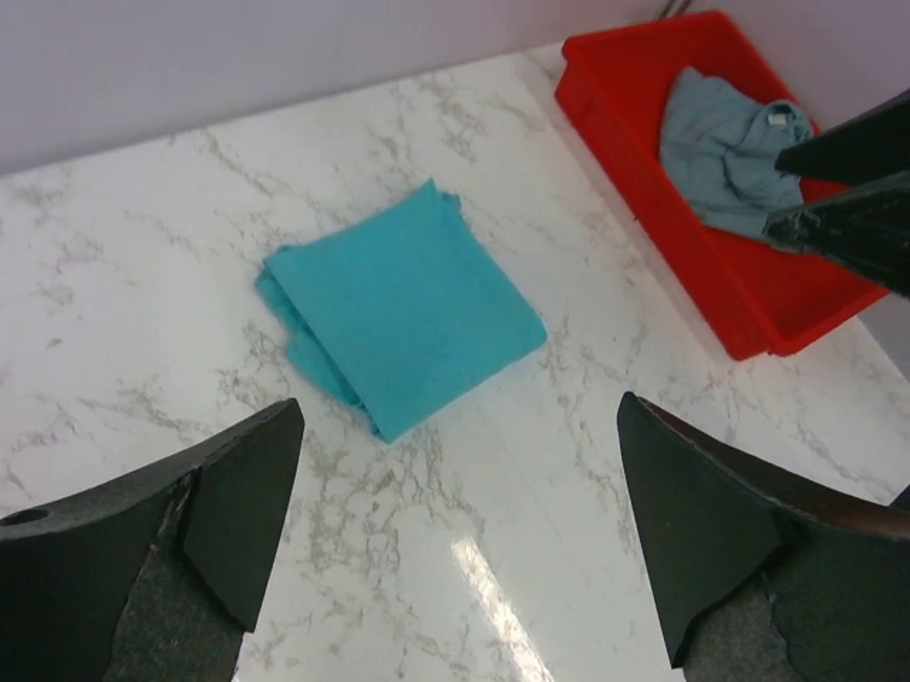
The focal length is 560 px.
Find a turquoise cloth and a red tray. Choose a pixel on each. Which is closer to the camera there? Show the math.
Turquoise cloth: at (400, 311), depth ≈ 50.9 cm
Red tray: at (788, 297), depth ≈ 68.6 cm
Depths: 50.9 < 68.6
Closer to the camera: turquoise cloth
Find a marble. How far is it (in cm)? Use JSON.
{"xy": [465, 550], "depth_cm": 47.7}
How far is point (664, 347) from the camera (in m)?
0.612
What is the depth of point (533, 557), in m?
0.489
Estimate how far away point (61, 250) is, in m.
0.482
